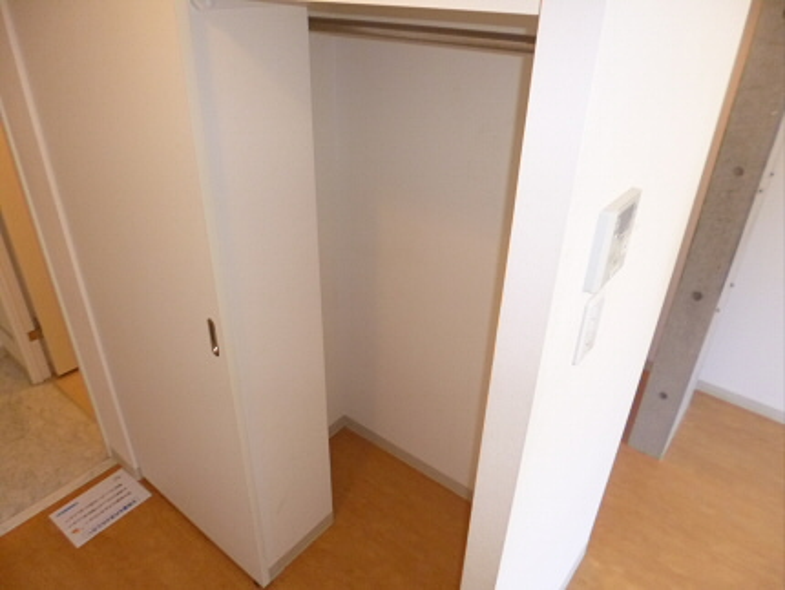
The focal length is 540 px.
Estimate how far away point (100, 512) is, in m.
2.102
